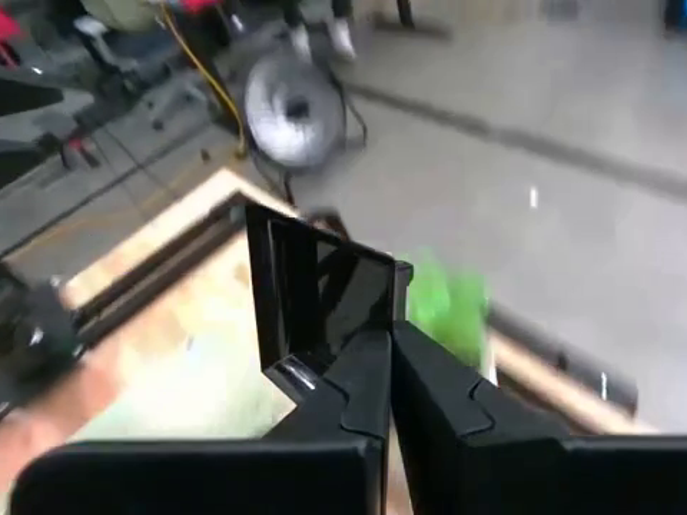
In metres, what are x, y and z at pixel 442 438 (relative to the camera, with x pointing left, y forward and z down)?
(-0.014, 0.064, 0.025)

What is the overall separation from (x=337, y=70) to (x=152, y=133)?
50.81 inches

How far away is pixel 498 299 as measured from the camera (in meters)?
1.499

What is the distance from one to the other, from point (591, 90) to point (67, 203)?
2.906 meters

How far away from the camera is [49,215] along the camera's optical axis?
2.748 m

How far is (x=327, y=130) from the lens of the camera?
6.946 ft

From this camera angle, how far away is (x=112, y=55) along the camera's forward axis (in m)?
2.870

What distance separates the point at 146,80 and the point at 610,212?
3045 millimetres

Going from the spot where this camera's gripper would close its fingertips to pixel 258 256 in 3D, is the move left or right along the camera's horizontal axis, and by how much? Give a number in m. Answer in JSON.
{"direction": "left", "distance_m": 0.039}

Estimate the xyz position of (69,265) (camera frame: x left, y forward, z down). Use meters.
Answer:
(1.375, 2.334, 0.039)

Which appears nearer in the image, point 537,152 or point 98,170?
point 537,152

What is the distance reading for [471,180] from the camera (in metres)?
1.928

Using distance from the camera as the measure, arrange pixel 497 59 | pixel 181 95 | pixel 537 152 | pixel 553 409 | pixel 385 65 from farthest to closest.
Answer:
pixel 181 95, pixel 385 65, pixel 497 59, pixel 537 152, pixel 553 409

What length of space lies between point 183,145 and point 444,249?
1893 millimetres

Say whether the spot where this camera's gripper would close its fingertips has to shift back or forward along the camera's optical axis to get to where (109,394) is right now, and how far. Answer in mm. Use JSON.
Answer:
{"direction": "forward", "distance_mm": 471}

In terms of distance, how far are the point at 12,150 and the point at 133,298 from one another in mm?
459

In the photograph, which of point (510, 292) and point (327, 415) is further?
point (510, 292)

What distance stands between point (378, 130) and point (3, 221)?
2358 mm

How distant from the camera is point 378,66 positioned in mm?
2868

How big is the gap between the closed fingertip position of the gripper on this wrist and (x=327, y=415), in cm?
4.8

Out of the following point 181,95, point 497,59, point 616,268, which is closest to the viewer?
point 616,268

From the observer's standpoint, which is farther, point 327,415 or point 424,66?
point 424,66

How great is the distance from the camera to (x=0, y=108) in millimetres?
295

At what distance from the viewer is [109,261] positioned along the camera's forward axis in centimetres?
77.1

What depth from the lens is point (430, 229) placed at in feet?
5.929

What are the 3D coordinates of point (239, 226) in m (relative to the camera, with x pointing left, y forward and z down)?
(0.162, 0.729, -0.048)

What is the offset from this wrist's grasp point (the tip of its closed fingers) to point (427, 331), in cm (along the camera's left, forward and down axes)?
(-4.6, 21.3, 3.2)
